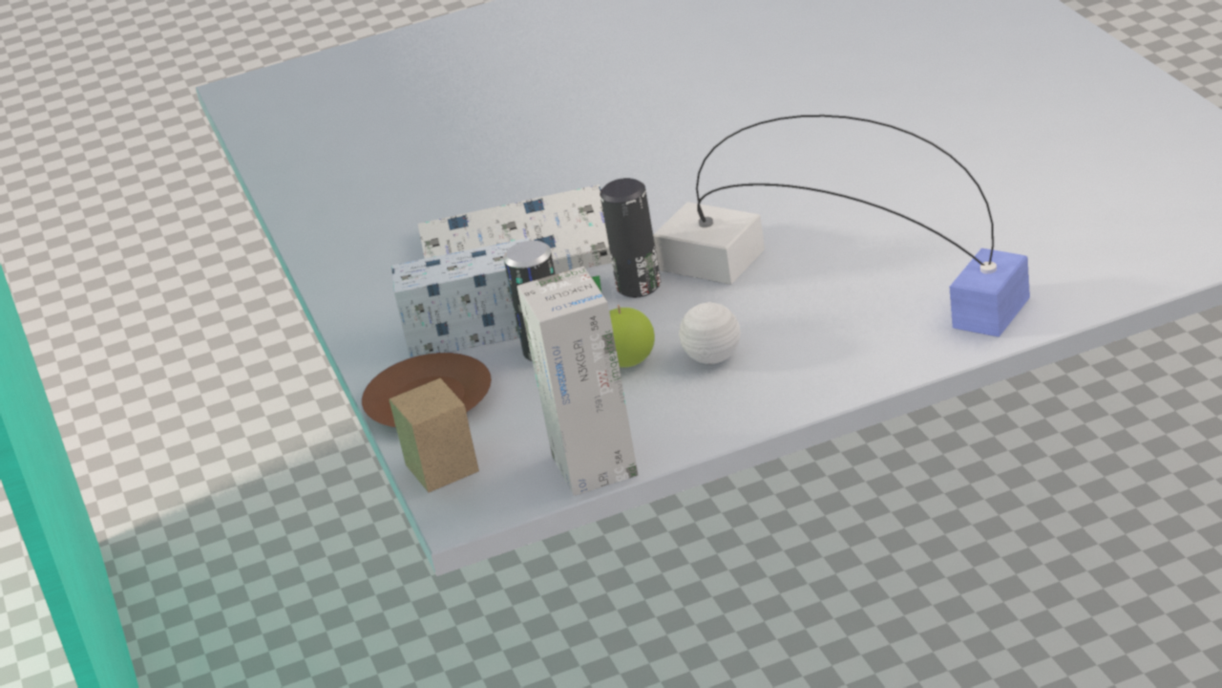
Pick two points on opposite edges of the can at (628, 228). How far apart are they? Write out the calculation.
Actual size: about 13.9 cm
Edge pixels: (620, 179), (640, 296)
Size in pixels = sqrt((640 - 620)^2 + (296 - 179)^2) = 119 px
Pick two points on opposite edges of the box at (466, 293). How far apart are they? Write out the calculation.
Actual size: about 10.9 cm
Edge pixels: (459, 252), (477, 346)
Size in pixels = sqrt((477 - 459)^2 + (346 - 252)^2) = 96 px
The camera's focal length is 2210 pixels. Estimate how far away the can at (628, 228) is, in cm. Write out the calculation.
Depth = focal length * actual size / size in pixels = 2210 * 13.9 / 119 = 258.1 cm
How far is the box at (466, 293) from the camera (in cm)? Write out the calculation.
Depth = focal length * actual size / size in pixels = 2210 * 10.9 / 96 = 250.9 cm
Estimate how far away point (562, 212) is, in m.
2.714
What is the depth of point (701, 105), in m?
2.946
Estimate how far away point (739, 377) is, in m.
2.393
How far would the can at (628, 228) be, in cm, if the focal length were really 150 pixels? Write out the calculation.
Depth = focal length * actual size / size in pixels = 150 * 13.9 / 119 = 17.5 cm
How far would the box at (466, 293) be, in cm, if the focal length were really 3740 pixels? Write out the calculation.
Depth = focal length * actual size / size in pixels = 3740 * 10.9 / 96 = 424.6 cm
